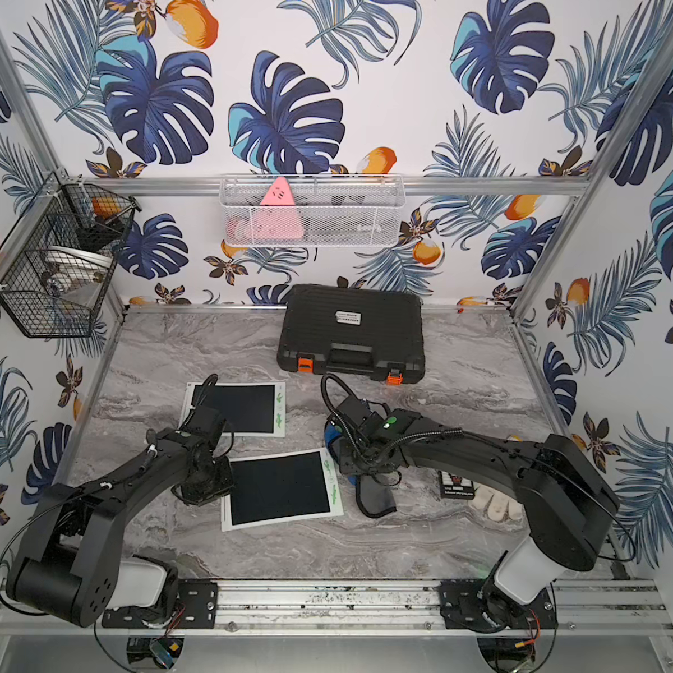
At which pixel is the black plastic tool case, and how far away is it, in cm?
(339, 330), 110.9 cm
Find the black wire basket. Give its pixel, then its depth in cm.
(54, 276), 84.9 cm
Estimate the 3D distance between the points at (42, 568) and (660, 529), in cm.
100.0
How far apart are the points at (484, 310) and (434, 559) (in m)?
0.774
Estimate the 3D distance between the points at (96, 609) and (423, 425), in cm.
47.2
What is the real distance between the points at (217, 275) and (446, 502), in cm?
83.5
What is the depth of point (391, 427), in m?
0.645
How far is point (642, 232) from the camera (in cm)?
81.7
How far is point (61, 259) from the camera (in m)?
0.799
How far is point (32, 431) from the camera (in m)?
0.879
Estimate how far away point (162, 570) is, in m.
0.655
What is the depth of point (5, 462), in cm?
79.8
